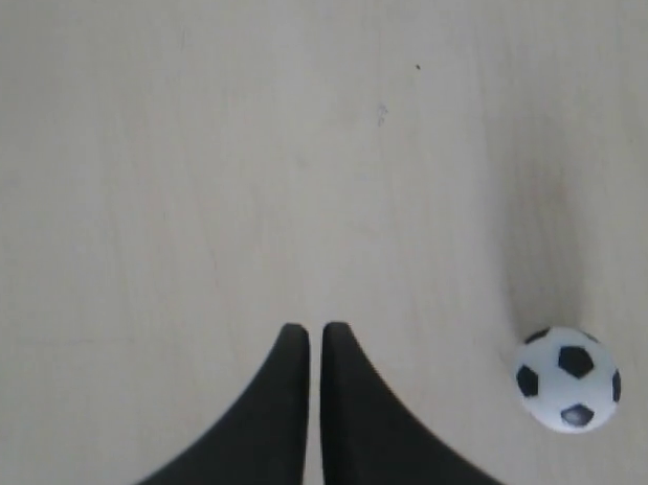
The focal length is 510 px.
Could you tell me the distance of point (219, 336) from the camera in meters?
0.230

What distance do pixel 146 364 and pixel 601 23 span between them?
236 mm

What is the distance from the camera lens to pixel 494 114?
0.674 feet

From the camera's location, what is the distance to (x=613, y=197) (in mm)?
200

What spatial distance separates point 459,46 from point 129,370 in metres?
0.200

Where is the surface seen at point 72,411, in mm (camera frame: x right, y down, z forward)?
(-116, 78, 243)

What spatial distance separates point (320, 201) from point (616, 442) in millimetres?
148

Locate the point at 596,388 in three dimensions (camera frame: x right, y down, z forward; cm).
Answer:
(8.8, 4.7, 17.2)

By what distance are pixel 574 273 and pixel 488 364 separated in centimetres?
4.9

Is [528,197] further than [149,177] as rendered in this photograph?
No

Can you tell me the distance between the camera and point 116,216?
0.236m

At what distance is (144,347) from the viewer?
23.6 cm

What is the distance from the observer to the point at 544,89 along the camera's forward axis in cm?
20.2

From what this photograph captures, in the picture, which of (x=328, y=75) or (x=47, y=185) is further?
(x=47, y=185)

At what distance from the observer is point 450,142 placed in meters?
0.209

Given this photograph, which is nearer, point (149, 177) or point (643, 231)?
point (643, 231)

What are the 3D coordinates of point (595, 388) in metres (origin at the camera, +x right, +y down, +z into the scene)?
(0.088, 0.047, 0.172)

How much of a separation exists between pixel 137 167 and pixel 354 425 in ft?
0.625

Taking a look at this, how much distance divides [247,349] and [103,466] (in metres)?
0.088

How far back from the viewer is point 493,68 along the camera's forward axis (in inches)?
8.06

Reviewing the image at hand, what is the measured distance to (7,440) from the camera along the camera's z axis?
0.249m
